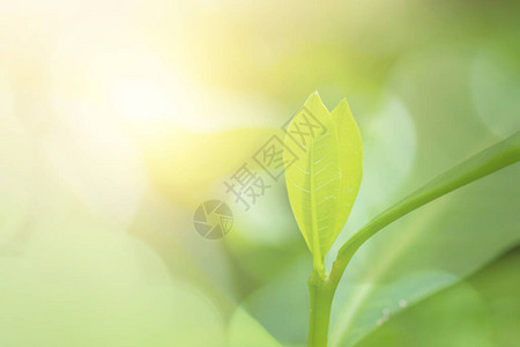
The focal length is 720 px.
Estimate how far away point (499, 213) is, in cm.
20.2
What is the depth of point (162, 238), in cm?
20.6
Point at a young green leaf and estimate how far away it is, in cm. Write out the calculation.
Pixel: (321, 171)
Opposite edges: (317, 93), (319, 266)
Size in the image = √((319 − 317)² + (266 − 93)²) = 173 px
Real size ≈ 3.5 cm
Depth = focal length × real size / size in the image = 720 × 3.5 / 173 = 14.6 cm
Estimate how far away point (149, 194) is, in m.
0.21
